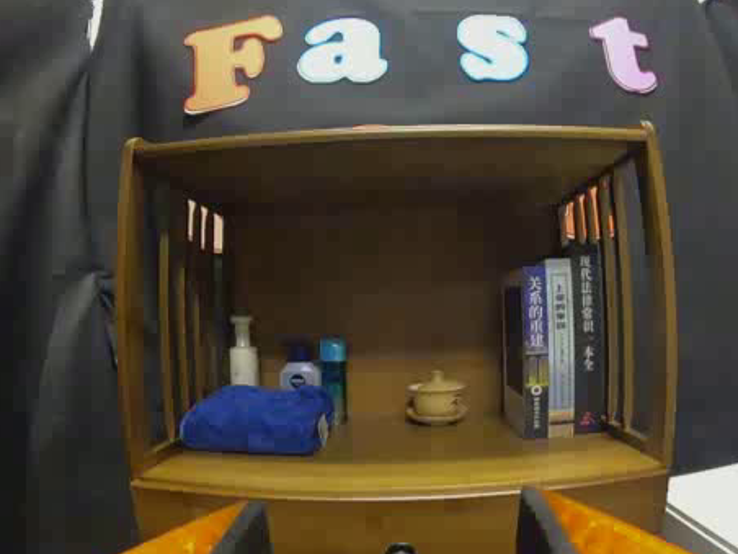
(1) Under 3 m from the camera, pixel (376, 72)? Answer yes or no.
Solution: Yes
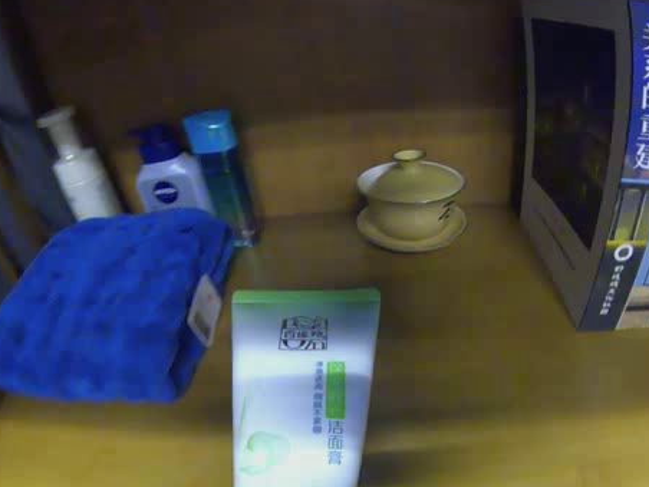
(2) Under 0.16 m from the camera, pixel (194, 240)? Answer yes or no.
Solution: No
